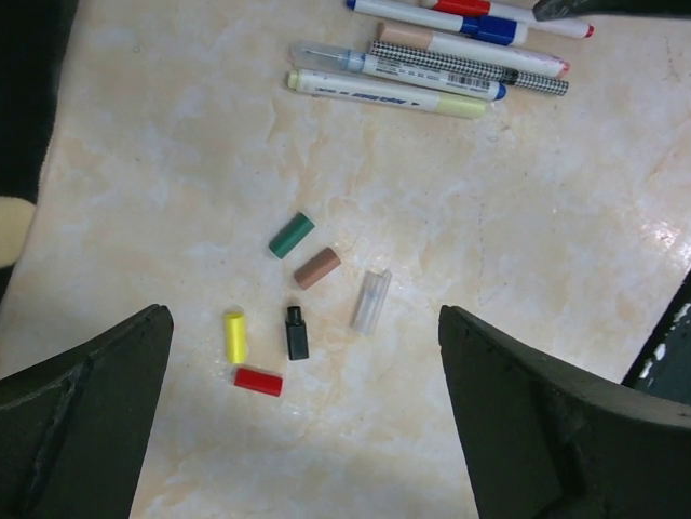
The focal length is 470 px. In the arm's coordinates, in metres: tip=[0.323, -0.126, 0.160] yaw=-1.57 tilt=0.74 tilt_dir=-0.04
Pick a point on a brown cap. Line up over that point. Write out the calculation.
Brown cap: at (323, 264)
Going straight down, the gripper lands at: (295, 259)
Error right in the image ≈ 0.018 m
Error up in the image ≈ -0.002 m
Image right, in the arm's axes = (cos(yaw), sin(yaw)) = (cos(-1.57), sin(-1.57)) = (0.001, -1.000)
Image up, in the arm's axes = (-sin(yaw), cos(yaw)) = (1.000, 0.001)
Move = error right * image right + error up * image up = 0.018 * (0.001, -1.000) + (-0.002) * (1.000, 0.001) = (-0.002, -0.018) m
New position = tip + move = (0.323, -0.126) + (-0.002, -0.018) = (0.321, -0.144) m
Length of the move = sqrt((-0.002)^2 + (-0.018)^2) = 0.018 m
Lined up before moving (within 0.02 m)? 0.018 < 0.02, so yes
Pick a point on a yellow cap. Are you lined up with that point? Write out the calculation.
Yellow cap: at (236, 350)
Going straight down, the gripper lands at: (295, 259)
Error right in the image ≈ -0.036 m
Error up in the image ≈ -0.057 m
Image right, in the arm's axes = (cos(yaw), sin(yaw)) = (cos(-1.57), sin(-1.57)) = (0.001, -1.000)
Image up, in the arm's axes = (-sin(yaw), cos(yaw)) = (1.000, 0.001)
Move = error right * image right + error up * image up = -0.036 * (0.001, -1.000) + (-0.057) * (1.000, 0.001) = (-0.057, 0.036) m
New position = tip + move = (0.323, -0.126) + (-0.057, 0.036) = (0.266, -0.090) m
Length of the move = sqrt((-0.057)^2 + 0.036^2) = 0.067 m
Lined up (within 0.02 m)? 0.067 >= 0.02, so no
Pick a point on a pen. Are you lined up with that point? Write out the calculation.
Pen: at (313, 54)
Going straight down, the gripper lands at: (295, 259)
Error right in the image ≈ 0.011 m
Error up in the image ≈ 0.124 m
Image right, in the arm's axes = (cos(yaw), sin(yaw)) = (cos(-1.57), sin(-1.57)) = (0.001, -1.000)
Image up, in the arm's axes = (-sin(yaw), cos(yaw)) = (1.000, 0.001)
Move = error right * image right + error up * image up = 0.011 * (0.001, -1.000) + 0.124 * (1.000, 0.001) = (0.124, -0.011) m
New position = tip + move = (0.323, -0.126) + (0.124, -0.011) = (0.447, -0.137) m
Length of the move = sqrt(0.124^2 + (-0.011)^2) = 0.124 m
Lined up (within 0.02 m)? 0.124 >= 0.02, so no
